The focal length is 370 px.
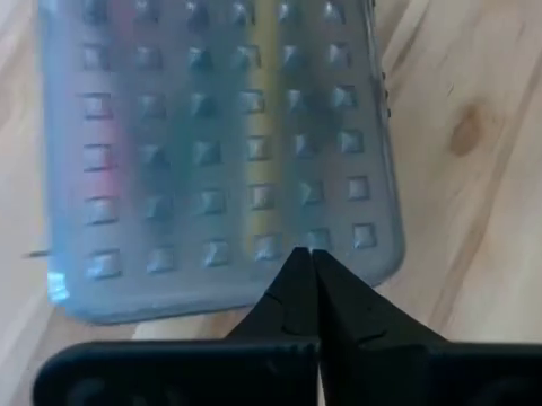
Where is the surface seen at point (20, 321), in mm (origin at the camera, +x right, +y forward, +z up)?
(-110, 164, -53)

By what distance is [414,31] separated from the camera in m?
0.209

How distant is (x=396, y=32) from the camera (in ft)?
0.680

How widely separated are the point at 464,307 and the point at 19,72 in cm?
25.3

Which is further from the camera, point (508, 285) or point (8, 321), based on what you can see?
point (508, 285)

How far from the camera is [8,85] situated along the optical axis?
173mm

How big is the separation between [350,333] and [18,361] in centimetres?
16.5

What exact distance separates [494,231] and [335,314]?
0.171m

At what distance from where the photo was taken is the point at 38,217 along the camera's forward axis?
6.64 inches

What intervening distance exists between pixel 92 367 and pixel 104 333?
5.94 inches

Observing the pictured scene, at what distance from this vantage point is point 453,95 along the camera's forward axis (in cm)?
20.8

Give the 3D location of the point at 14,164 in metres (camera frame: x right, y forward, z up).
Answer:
(-0.117, 0.169, 0.018)

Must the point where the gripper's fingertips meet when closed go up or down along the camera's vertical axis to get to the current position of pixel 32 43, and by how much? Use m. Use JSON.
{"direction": "up", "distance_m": 0.096}

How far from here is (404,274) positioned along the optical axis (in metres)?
0.191

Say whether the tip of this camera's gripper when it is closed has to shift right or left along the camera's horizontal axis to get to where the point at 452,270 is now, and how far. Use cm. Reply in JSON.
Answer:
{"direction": "right", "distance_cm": 8.5}

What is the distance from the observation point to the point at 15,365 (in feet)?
0.531

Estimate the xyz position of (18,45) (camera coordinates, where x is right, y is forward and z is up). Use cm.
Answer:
(-11.9, 17.6, 7.4)

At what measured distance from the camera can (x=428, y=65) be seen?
0.681 ft

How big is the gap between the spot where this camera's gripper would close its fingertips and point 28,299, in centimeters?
13.6

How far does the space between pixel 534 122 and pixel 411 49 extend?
0.289 feet

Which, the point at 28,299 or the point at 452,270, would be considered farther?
the point at 452,270

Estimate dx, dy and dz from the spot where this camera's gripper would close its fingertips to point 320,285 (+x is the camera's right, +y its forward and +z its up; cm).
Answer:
(-0.3, -2.6, 0.1)

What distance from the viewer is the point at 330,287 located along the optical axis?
8.0cm

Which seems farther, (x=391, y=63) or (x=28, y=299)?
(x=391, y=63)
